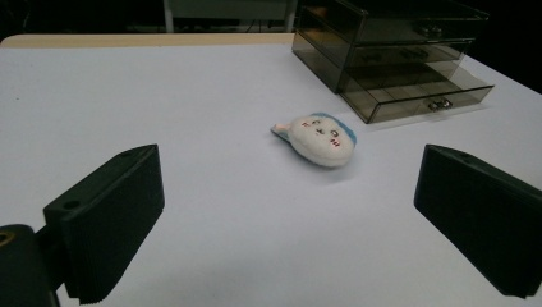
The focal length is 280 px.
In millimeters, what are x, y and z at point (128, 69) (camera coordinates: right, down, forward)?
(-175, -103, 339)

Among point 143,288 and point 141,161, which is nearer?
point 141,161

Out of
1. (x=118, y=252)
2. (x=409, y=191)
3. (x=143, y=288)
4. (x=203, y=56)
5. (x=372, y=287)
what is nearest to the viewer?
(x=118, y=252)

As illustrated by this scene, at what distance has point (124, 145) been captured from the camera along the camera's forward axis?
249mm

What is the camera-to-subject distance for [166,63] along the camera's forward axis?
366 millimetres

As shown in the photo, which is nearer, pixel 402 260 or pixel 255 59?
pixel 402 260

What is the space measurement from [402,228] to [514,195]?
177mm

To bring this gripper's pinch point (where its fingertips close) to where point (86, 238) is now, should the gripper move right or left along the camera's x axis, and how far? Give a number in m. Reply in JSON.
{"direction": "left", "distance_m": 0.049}

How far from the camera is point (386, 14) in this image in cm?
31.7

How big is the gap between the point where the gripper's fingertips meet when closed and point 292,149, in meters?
0.168

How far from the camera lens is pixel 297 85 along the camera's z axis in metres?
0.376

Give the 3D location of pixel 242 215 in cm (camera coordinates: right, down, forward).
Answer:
(-2.2, 4.8, 21.5)

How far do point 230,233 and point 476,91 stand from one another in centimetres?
39.5

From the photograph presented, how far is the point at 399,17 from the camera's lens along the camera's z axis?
0.325m

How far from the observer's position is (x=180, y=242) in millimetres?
192

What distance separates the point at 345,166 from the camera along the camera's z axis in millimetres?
273

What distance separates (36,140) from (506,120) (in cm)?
57.3

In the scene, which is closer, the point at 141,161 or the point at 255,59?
the point at 141,161

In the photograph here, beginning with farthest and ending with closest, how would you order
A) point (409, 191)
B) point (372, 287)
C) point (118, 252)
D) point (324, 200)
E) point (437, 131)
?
1. point (437, 131)
2. point (409, 191)
3. point (324, 200)
4. point (372, 287)
5. point (118, 252)

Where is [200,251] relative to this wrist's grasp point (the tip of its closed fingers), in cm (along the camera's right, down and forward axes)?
(-5.9, 6.5, 7.8)

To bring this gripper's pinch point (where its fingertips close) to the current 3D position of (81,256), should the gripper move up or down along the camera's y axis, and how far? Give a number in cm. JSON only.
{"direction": "down", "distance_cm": 2.0}

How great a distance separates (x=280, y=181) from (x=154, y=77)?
21.0 centimetres

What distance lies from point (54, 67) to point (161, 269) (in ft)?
0.949

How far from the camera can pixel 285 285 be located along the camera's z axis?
18.1cm

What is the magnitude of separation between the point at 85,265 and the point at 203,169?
0.184 meters

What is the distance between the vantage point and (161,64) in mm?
362

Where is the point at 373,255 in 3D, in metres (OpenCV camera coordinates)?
(0.077, 0.076, 0.208)
